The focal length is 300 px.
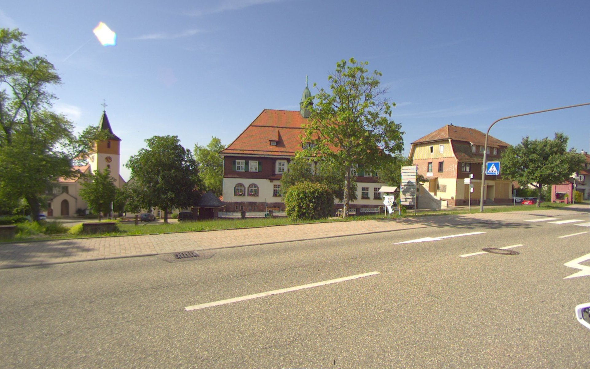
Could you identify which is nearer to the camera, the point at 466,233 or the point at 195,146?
the point at 466,233

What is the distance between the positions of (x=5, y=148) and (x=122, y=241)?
2392 centimetres

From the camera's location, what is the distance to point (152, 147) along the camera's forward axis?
36.4 meters

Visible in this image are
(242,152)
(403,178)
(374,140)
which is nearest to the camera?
(374,140)

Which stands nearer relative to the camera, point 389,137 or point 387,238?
point 387,238

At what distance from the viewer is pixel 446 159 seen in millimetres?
51568

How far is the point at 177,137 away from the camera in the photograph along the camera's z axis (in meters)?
40.5

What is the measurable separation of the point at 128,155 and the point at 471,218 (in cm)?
3842

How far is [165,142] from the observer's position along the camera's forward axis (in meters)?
37.7

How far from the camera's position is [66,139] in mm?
31754

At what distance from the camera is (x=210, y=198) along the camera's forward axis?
4017cm

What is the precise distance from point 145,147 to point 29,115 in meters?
11.0

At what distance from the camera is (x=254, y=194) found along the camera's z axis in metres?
48.4

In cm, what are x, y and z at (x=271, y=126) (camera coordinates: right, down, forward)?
(-436, -994, 5206)

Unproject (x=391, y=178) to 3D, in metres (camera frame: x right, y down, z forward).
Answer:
(13.52, -1.11, 43.39)

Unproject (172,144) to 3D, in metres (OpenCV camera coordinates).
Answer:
(-15.92, -5.22, 38.68)

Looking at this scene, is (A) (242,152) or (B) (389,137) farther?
(A) (242,152)

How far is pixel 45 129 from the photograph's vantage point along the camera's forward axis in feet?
98.4

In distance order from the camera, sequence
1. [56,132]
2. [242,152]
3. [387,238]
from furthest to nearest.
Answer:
[242,152] > [56,132] > [387,238]

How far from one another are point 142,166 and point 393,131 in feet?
107

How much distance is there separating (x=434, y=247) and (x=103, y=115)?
87.6 metres

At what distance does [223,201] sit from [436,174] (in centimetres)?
3685

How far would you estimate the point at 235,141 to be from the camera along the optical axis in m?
48.9
